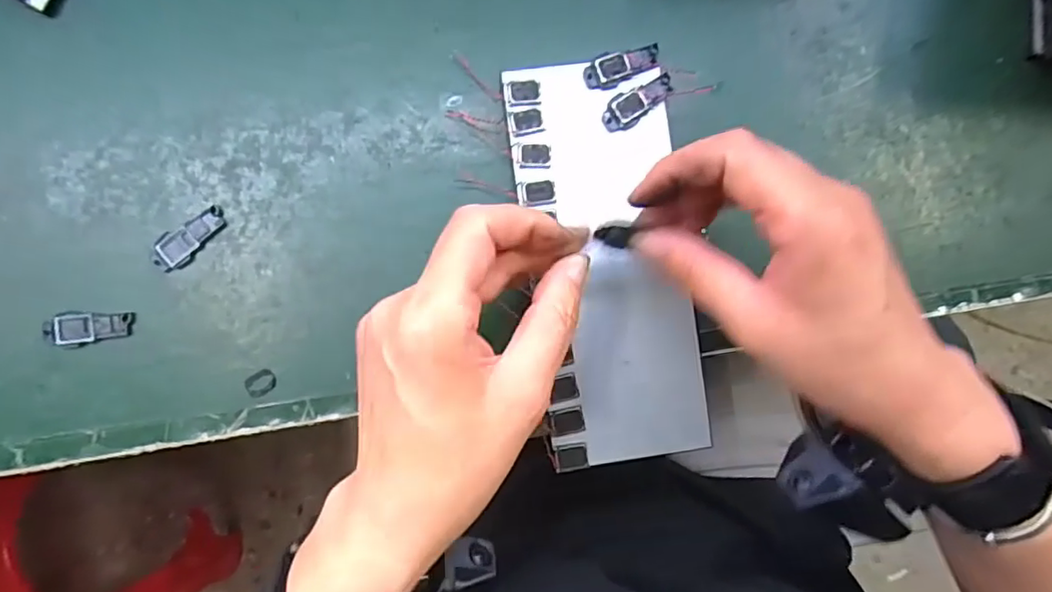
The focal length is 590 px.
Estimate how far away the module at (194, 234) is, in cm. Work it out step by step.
Edge pixels: (153, 262), (226, 220)
Physical size ≈ 4.1 cm
Apparent size = √((226 − 153)² + (262 − 220)²) = 84 px
Distance = focal length × physical size ÷ apparent size = 590 × 4.1 ÷ 84 = 28.8 cm
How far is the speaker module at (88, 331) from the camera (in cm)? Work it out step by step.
Edge pixels: (42, 329), (132, 329)
Physical size ≈ 4.4 cm
Apparent size = 132 − 42 = 90 px
Distance = focal length × physical size ÷ apparent size = 590 × 4.4 ÷ 90 = 28.8 cm
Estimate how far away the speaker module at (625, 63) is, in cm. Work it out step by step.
Edge pixels: (583, 77), (658, 52)
Physical size ≈ 4.0 cm
Apparent size = √((658 − 583)² + (77 − 52)²) = 79 px
Distance = focal length × physical size ÷ apparent size = 590 × 4.0 ÷ 79 = 29.9 cm
